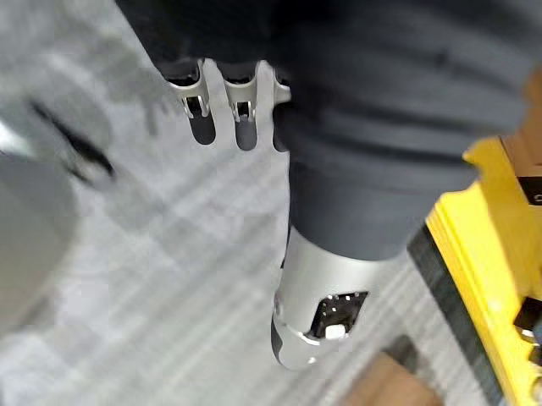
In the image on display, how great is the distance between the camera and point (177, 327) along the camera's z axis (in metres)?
0.56

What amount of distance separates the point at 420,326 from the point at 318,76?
1.14 meters

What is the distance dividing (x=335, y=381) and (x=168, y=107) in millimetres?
860

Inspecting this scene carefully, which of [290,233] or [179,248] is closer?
[290,233]

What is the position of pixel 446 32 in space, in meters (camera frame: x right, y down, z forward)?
(0.029, -0.030, 0.043)

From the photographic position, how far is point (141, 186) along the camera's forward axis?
51.2cm

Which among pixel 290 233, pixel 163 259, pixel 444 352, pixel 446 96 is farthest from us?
pixel 444 352

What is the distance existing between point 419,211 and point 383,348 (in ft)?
3.19

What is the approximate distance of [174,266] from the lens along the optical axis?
546mm

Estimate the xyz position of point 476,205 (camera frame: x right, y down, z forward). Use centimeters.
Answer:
(47.4, -1.1, 60.9)

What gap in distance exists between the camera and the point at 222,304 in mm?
592

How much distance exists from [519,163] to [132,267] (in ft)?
2.95

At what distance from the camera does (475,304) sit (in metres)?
0.67

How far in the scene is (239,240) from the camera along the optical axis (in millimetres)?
599

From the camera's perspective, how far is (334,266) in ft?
0.26

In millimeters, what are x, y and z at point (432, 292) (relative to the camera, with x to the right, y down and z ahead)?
(588, 311, 970)

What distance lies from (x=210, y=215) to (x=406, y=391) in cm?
76.5

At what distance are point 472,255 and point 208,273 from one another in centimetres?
63.1

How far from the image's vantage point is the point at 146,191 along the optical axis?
1.694 feet

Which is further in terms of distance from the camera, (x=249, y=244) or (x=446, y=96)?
(x=249, y=244)

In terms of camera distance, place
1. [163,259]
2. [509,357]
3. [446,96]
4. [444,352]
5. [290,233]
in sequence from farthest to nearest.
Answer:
[444,352] → [509,357] → [163,259] → [290,233] → [446,96]

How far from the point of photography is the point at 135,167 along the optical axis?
504 mm

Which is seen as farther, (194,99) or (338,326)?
(194,99)
